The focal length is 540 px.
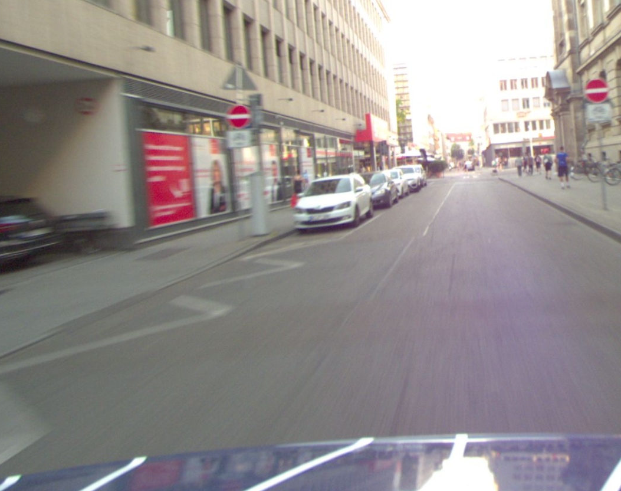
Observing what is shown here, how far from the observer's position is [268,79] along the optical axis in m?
22.6

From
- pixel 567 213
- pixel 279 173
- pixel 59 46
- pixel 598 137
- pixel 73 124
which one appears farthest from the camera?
pixel 598 137

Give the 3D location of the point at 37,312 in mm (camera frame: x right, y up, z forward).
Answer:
(-3780, -878, 9713)

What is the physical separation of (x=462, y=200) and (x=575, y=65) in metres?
15.4

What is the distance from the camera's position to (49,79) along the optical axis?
42.7 feet

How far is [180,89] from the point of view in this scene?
15999 mm

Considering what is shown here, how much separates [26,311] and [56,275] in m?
2.71

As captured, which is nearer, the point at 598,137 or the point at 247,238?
the point at 247,238

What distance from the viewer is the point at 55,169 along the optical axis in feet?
47.0

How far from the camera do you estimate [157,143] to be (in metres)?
15.1

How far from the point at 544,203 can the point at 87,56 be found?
13.6m

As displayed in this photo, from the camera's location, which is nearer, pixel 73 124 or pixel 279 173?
pixel 73 124

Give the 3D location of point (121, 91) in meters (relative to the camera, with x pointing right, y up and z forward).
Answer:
(-4.09, 3.64, 13.73)

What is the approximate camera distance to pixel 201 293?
373 inches

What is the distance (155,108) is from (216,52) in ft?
15.5

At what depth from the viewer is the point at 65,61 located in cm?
1200

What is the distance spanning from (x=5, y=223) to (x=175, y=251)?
331cm

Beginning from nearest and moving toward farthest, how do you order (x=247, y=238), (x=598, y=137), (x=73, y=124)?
(x=73, y=124), (x=247, y=238), (x=598, y=137)

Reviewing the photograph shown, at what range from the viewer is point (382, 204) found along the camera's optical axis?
20.2 metres

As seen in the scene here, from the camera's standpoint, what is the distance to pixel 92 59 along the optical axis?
1272cm

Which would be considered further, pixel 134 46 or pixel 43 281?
pixel 134 46

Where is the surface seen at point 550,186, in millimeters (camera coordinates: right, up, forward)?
(11614, 2694, 23924)

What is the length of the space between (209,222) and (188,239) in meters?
1.30
